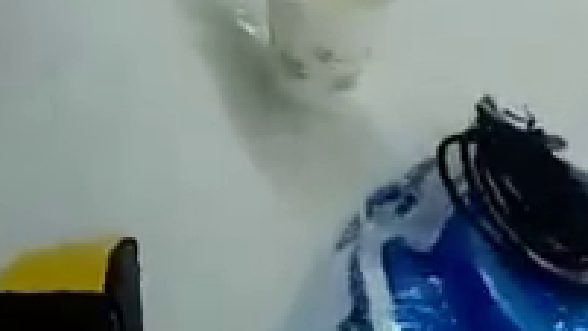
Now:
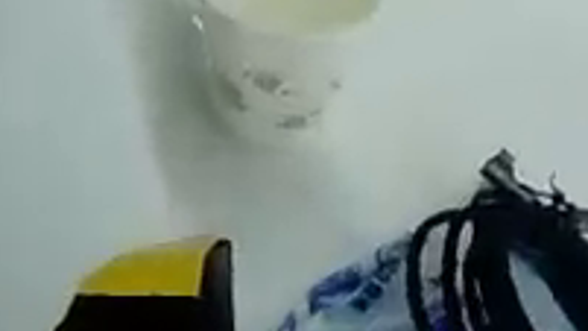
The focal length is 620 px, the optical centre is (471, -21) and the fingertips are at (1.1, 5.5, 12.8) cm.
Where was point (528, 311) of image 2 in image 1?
[526, 197]
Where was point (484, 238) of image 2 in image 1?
[485, 151]
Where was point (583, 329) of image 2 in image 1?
[563, 207]
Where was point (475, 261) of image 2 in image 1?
[484, 164]
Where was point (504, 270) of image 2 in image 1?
[504, 171]
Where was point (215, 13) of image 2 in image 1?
[293, 4]
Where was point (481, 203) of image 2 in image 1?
[478, 128]
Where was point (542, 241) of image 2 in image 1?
[525, 153]
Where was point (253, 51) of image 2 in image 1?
[315, 30]
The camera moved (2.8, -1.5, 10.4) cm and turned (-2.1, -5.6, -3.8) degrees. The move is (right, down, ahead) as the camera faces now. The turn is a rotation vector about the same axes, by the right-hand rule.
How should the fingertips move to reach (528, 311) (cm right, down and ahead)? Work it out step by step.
Same point in image 1: (526, 197)
Lens distortion: too large to triangulate
Estimated depth ≈ 18.7 cm
Right of the camera ≈ 1.9 cm
Down from the camera ≈ 11.2 cm
From the fingertips = (right, down, depth) - fingertips = (1.9, 11.2, 18.7) - (1.1, 5.5, 12.8) = (0.8, 5.7, 5.9) cm
Between the fingers? no
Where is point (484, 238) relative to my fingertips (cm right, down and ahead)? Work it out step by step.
Same point in image 1: (485, 151)
Lens distortion: too large to triangulate
Estimated depth ≈ 20.5 cm
Right of the camera ≈ 0.4 cm
Down from the camera ≈ 9.2 cm
From the fingertips = (right, down, depth) - fingertips = (0.4, 9.2, 20.5) - (1.1, 5.5, 12.8) = (-0.7, 3.7, 7.7) cm
Between the fingers? no
